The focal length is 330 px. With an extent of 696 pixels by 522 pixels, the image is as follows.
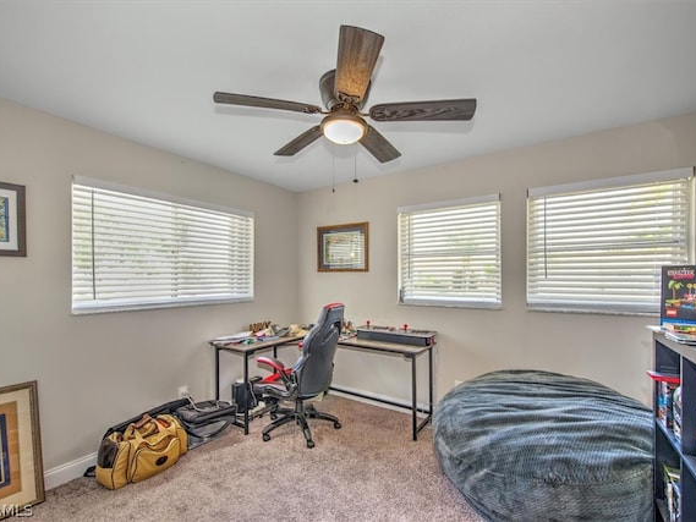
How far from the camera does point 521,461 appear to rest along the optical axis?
1675 mm

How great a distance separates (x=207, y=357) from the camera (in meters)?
3.09

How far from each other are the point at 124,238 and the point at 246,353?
1358 mm

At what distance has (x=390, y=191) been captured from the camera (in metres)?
3.56

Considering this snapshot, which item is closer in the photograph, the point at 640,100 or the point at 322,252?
the point at 640,100

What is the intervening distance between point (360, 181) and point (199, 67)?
7.38ft

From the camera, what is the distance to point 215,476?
2.22 m

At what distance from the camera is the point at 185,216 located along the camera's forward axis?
9.80 feet

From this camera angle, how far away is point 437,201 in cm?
329

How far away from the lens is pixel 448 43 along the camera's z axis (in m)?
1.56

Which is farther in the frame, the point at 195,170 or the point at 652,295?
the point at 195,170

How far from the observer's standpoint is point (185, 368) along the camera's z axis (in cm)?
290

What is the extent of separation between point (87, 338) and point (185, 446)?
42.5 inches

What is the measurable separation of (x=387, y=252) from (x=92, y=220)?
2.63 meters

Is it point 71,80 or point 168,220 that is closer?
point 71,80

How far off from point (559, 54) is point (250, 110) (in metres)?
1.78

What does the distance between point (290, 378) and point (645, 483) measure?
2.19m

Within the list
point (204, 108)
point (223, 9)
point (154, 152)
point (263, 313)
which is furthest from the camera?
point (263, 313)

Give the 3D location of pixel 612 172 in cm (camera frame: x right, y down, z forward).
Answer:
(200, -67, 255)

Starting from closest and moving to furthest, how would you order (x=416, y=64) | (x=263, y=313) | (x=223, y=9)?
(x=223, y=9), (x=416, y=64), (x=263, y=313)

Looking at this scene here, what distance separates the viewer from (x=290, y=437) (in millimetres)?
2762

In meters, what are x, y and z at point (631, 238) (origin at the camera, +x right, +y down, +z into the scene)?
(2.10, -0.16, 2.50)

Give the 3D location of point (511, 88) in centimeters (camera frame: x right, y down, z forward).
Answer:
(96, -101, 195)
